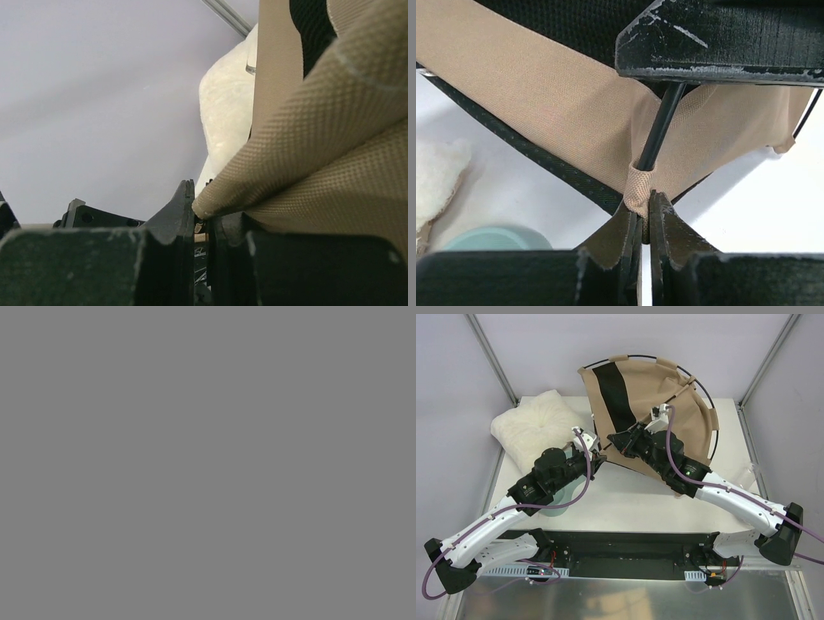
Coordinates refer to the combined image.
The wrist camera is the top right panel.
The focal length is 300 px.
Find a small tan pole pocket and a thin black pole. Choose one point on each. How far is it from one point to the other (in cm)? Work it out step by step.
Small tan pole pocket: at (637, 185), depth ≈ 11.8 cm
Thin black pole: at (662, 125), depth ≈ 11.3 cm
Gap in the image plane ≈ 2.5 cm
Depth gap = 11.8 - 11.3 = 0.5 cm
Distance = sqrt(gap in the image plane^2 + depth gap^2) = sqrt(2.5^2 + 0.5^2) = 2.5 cm
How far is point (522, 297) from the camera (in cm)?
3.1
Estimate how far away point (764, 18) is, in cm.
9.0
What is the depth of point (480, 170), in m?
0.47
